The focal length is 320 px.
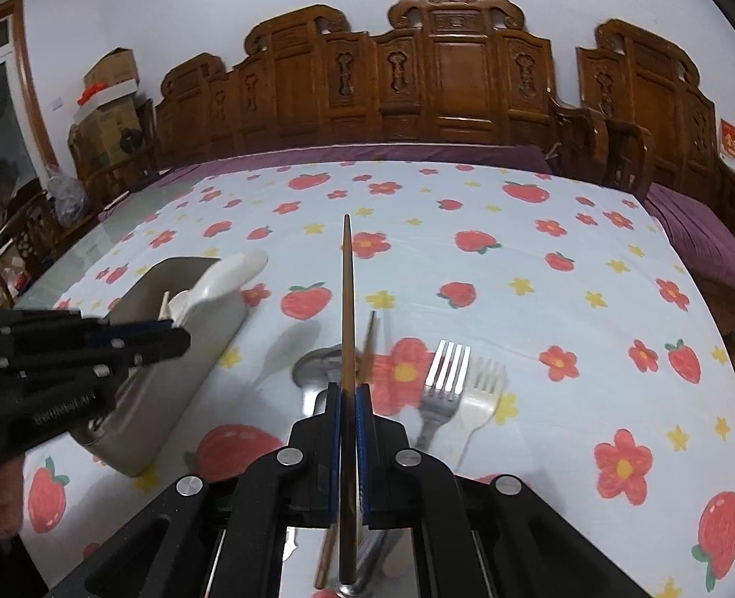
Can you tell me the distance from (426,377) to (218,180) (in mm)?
722

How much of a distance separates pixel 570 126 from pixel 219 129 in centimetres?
156.2

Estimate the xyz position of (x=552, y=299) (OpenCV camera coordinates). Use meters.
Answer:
(0.175, -0.001, 0.268)

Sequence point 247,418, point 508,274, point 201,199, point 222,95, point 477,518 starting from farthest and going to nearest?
1. point 222,95
2. point 201,199
3. point 508,274
4. point 247,418
5. point 477,518

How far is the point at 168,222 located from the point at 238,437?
0.532m

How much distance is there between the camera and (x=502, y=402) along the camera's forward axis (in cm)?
20.0

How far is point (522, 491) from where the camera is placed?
61 millimetres

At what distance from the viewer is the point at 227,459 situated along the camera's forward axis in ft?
0.612

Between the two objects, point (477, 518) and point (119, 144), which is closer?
point (477, 518)

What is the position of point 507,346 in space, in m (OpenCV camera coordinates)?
(0.111, 0.036, 0.235)

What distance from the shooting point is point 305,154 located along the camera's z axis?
114.9 cm

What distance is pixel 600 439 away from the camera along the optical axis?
6.37 inches

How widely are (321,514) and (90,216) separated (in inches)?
81.98

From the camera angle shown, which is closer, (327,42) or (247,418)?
(247,418)

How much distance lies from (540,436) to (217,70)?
186.8cm

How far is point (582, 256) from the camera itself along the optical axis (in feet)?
1.024

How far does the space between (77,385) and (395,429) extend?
117mm

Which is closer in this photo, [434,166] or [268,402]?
[268,402]

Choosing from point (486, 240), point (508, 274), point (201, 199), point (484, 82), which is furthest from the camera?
point (484, 82)

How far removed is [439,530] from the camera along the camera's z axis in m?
0.052

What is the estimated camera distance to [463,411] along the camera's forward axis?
198 mm

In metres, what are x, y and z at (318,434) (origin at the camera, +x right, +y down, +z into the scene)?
(-0.014, 0.040, 0.088)

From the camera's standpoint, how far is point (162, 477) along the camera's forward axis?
0.568ft
